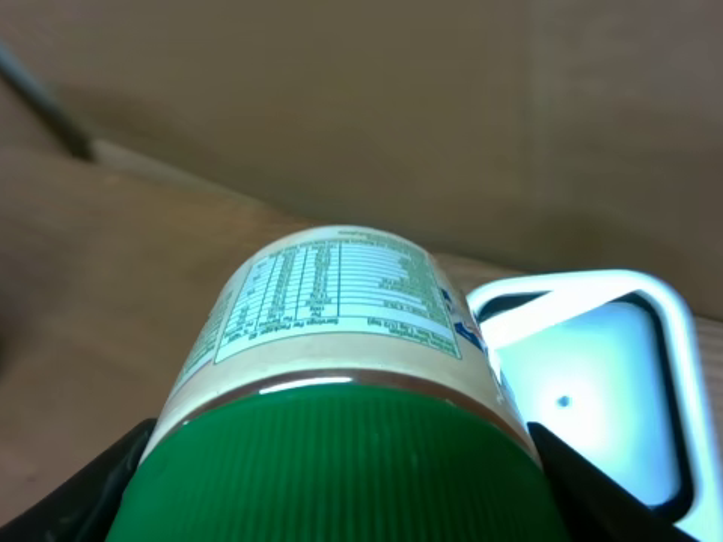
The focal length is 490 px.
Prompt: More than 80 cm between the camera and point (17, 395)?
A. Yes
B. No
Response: B

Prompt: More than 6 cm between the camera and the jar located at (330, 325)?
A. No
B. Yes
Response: B

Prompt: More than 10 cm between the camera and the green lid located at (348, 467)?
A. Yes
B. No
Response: B

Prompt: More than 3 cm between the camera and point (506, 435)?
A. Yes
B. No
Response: A

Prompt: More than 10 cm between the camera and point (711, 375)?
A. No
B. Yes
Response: B

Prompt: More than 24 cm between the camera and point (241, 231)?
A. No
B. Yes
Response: B

